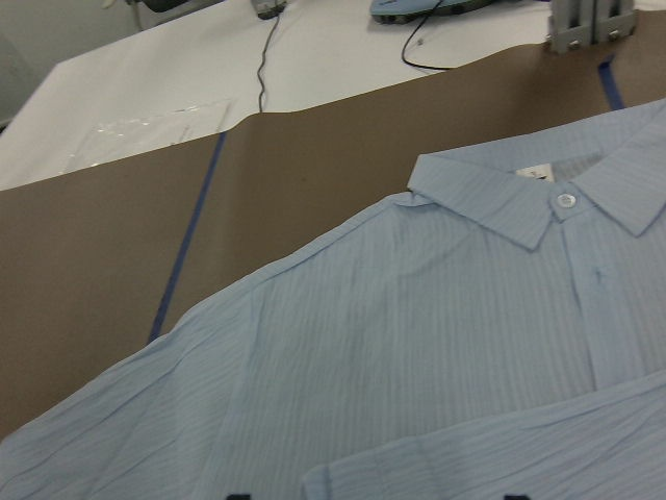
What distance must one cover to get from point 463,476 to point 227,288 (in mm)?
242

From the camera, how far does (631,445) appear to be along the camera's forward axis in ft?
0.808

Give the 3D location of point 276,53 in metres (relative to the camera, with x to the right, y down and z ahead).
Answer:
(-0.107, -0.360, 0.890)

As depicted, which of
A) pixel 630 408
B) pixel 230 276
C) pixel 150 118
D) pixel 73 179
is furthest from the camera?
pixel 150 118

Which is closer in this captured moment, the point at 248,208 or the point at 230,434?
the point at 230,434

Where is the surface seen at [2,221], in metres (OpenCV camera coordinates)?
(-0.450, -0.037, 0.650)

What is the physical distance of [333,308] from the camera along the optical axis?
368 mm

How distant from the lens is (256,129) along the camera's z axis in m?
0.557

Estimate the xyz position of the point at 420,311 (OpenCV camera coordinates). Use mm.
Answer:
(61, 45, 340)

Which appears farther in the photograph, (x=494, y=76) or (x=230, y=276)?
(x=494, y=76)

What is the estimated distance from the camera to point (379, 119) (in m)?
0.490

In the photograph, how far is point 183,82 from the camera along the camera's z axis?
0.955 metres

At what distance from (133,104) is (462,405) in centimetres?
92.7

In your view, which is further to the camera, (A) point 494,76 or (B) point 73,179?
(B) point 73,179

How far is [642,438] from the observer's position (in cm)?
24.6

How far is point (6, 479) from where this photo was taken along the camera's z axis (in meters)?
0.379

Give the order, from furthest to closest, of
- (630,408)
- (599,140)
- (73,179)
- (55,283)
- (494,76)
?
(73,179) → (55,283) → (494,76) → (599,140) → (630,408)

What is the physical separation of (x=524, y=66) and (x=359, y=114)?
0.165 meters

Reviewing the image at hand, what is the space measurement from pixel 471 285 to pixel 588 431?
0.115 meters

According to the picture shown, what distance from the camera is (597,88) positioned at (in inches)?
16.05

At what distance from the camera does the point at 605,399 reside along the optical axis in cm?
26.5

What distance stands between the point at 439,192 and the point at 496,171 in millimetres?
49

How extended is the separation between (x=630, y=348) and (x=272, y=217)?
30.5 cm
